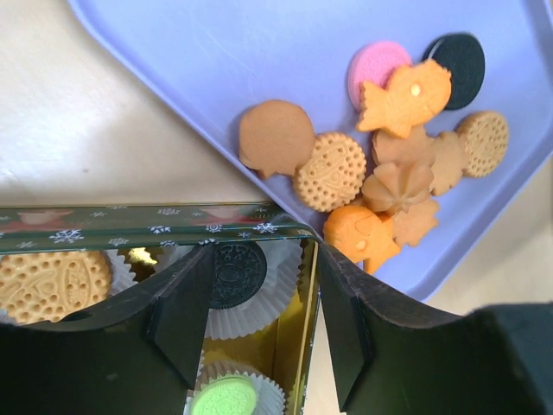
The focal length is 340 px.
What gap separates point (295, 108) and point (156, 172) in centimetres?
7.8

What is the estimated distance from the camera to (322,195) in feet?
0.651

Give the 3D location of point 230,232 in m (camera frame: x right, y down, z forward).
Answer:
(-0.022, 0.009, 0.150)

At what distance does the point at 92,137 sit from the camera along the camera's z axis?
0.519 ft

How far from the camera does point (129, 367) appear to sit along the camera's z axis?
2.55 inches

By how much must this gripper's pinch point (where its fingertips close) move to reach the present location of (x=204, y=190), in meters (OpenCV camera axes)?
(-0.035, -0.028, 0.036)

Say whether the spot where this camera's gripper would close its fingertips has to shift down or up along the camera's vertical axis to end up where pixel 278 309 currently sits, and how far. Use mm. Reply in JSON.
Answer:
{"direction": "down", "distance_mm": 36}

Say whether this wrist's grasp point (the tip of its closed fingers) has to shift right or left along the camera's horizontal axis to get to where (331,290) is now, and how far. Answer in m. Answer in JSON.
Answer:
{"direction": "right", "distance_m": 0.023}

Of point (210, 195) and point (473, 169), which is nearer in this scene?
point (210, 195)

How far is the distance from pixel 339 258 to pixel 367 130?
0.101 metres

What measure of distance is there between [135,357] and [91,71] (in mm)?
136

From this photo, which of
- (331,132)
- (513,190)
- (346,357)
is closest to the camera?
(346,357)

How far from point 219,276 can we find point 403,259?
154 millimetres

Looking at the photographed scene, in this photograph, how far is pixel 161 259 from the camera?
0.553 ft

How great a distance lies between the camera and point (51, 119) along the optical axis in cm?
15.0

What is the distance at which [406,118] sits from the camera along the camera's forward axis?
19.3 centimetres

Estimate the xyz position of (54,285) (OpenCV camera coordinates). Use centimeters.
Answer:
(-10.7, 3.5, 16.0)

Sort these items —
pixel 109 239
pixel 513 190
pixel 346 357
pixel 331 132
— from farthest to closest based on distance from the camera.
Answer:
pixel 513 190, pixel 331 132, pixel 109 239, pixel 346 357

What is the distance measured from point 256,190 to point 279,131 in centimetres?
3.9

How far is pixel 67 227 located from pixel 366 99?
162mm

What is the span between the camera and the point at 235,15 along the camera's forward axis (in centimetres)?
16.4

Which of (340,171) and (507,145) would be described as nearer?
(340,171)

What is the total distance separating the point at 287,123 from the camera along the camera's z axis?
0.174 meters

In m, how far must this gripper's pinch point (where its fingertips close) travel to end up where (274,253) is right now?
0.025

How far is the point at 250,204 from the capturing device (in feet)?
0.639

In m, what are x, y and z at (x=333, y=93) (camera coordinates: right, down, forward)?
(0.031, -0.069, 0.195)

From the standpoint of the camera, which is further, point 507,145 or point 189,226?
point 507,145
